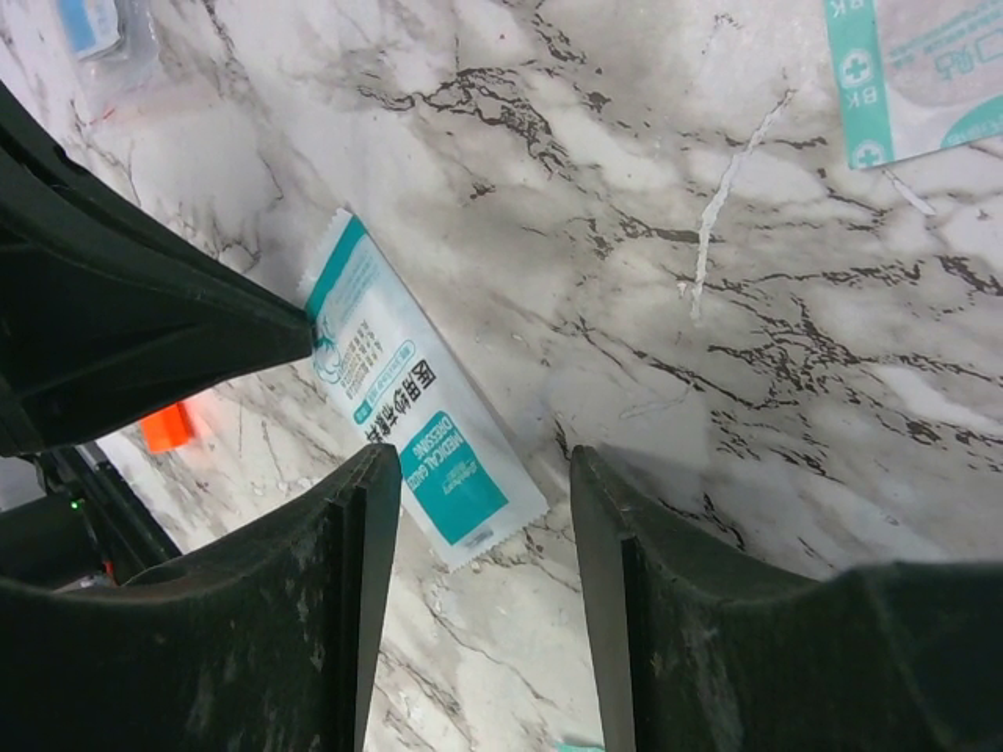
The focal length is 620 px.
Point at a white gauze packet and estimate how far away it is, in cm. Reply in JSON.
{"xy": [387, 372], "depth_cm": 19.0}
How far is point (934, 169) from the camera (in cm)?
9.4
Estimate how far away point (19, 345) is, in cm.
15.1
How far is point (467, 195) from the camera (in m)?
0.151
